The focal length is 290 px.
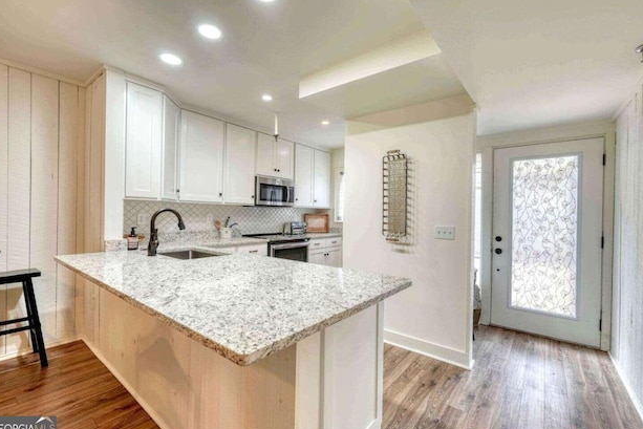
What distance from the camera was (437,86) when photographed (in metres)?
2.15

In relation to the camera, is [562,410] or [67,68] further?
[67,68]

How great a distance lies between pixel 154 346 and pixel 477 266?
3269 mm

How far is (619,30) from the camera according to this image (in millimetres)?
1335

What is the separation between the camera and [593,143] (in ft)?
8.78

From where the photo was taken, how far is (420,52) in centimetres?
177

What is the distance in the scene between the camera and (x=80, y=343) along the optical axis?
264 cm

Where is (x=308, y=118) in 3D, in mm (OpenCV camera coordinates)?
(-149, -1177, 3488)

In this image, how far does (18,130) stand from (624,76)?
4.44 m

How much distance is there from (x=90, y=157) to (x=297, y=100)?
194cm

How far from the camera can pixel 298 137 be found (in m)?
4.39

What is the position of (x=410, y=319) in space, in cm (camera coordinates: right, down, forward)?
(81, 95, 259)

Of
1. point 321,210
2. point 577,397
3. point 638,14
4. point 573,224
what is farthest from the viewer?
point 321,210

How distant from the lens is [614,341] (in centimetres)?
245

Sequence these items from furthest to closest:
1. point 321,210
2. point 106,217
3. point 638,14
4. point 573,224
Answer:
1. point 321,210
2. point 573,224
3. point 106,217
4. point 638,14

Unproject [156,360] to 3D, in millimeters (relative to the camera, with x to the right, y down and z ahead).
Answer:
(-892, 791, 1568)

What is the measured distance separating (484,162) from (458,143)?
1.17 metres

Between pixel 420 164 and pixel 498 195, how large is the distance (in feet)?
4.17

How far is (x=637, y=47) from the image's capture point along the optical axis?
4.84 ft

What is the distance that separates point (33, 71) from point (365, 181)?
118 inches

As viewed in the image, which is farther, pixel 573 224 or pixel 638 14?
pixel 573 224

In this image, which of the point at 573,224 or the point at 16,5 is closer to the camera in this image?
the point at 16,5

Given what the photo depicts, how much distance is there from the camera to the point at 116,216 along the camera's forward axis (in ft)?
7.84
